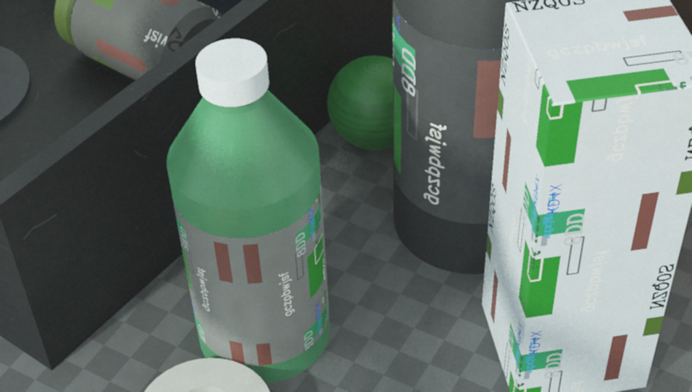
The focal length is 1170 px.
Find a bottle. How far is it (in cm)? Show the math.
Pixel: (250, 218)
Opposite edges: (177, 224), (321, 198)
Size in the image = sqrt((321 - 177)**2 + (224 - 198)**2) = 146 px
True size ~ 6.8 cm
Distance = focal length * true size / size in the image = 1170 * 6.8 / 146 = 54.5 cm
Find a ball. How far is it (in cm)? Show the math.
Pixel: (364, 102)
Opposite edges: (360, 58), (360, 147)
Size in the image = 147 - 58 = 89 px
True size ~ 5.3 cm
Distance = focal length * true size / size in the image = 1170 * 5.3 / 89 = 69.7 cm
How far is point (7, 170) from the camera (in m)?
0.714
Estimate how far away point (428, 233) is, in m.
0.637
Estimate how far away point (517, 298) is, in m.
0.545
